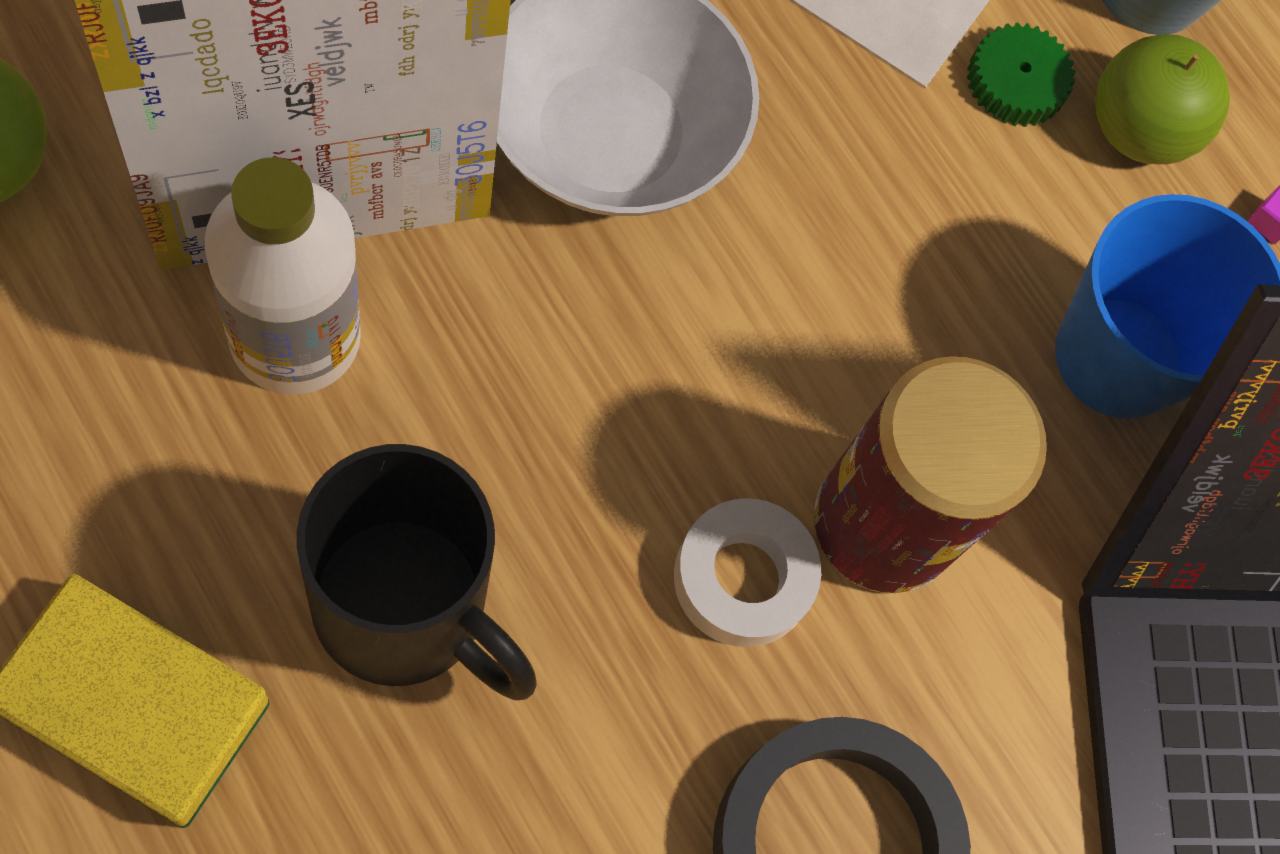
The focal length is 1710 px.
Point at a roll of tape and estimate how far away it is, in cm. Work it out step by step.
Location: (763, 534)
Edge pixels: (709, 636), (785, 510)
Size in the image = √((785 - 709)² + (636 - 510)²) = 147 px
Physical size ≈ 6.4 cm
Distance from the camera = focal length × physical size / size in the image = 1710 × 6.4 / 147 = 74.4 cm
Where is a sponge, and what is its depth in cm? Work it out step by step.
Location: (129, 700)
Edge pixels: (24, 636), (230, 763)
Size in the image = √((230 - 24)² + (763 - 636)²) = 242 px
Physical size ≈ 9.6 cm
Distance from the camera = focal length × physical size / size in the image = 1710 × 9.6 / 242 = 67.8 cm
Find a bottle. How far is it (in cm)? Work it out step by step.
Location: (285, 278)
Edge pixels: (215, 293), (355, 258)
Size in the image = √((355 - 215)² + (293 - 258)²) = 144 px
Physical size ≈ 5.6 cm
Distance from the camera = focal length × physical size / size in the image = 1710 × 5.6 / 144 = 66.5 cm
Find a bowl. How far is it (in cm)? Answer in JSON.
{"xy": [625, 101], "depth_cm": 82.0}
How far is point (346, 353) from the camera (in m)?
0.743
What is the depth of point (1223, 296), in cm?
77.7
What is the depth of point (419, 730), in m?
0.711
